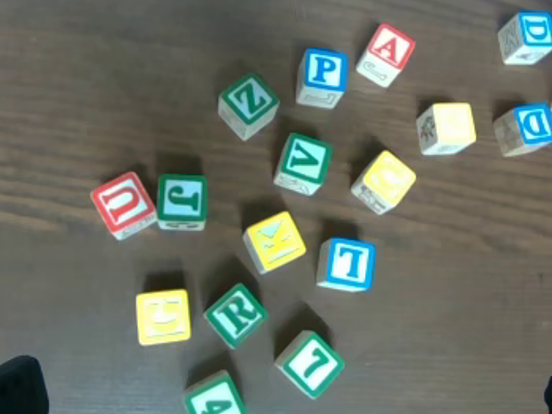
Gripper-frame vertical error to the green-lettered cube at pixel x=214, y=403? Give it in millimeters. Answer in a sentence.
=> The up/down move of the end effector in its own frame that lines it up with the green-lettered cube at pixel x=214, y=403 is 166 millimeters down.
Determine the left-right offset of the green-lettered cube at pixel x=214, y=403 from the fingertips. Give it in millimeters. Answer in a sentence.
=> The off-center distance of the green-lettered cube at pixel x=214, y=403 from the gripper centerline is 46 millimeters left.
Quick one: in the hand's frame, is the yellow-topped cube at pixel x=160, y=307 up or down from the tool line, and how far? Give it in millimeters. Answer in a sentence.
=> The up/down move of the end effector in its own frame that lines it up with the yellow-topped cube at pixel x=160, y=307 is 119 millimeters down.
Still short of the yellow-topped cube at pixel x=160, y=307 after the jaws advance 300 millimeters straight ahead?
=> No.
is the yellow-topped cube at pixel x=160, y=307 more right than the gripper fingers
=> No.
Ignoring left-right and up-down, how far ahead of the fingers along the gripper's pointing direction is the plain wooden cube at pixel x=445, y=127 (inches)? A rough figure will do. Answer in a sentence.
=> The approach depth from the fingertips to the plain wooden cube at pixel x=445, y=127 is about 11 inches.
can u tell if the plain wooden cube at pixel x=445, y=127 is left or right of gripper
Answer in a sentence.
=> To bring the tool in line with the plain wooden cube at pixel x=445, y=127, nudge it right.
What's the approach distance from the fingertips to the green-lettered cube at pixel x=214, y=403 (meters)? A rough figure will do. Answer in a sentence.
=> Along where the gripper points, the separation between its tips and the green-lettered cube at pixel x=214, y=403 is 0.15 meters.
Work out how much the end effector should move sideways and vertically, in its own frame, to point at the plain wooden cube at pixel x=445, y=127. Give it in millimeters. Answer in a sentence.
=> Aligning the claw with the plain wooden cube at pixel x=445, y=127 in gripper coordinates takes 110 millimeters right and 40 millimeters down.
